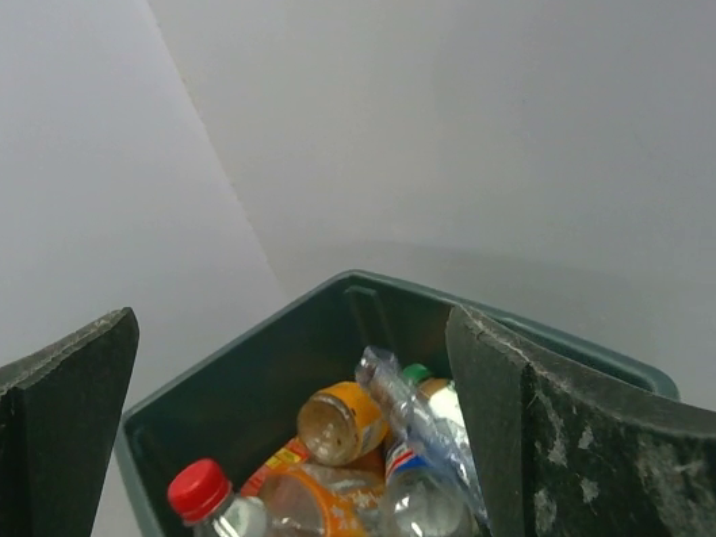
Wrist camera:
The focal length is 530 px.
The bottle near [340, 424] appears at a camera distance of 18 inches.
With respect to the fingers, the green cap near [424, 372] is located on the right.
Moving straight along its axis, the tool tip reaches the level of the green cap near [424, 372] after 5 inches.
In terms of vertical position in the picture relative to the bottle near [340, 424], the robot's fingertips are further up.
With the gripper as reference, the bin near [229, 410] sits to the left.
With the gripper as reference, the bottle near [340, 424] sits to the right.
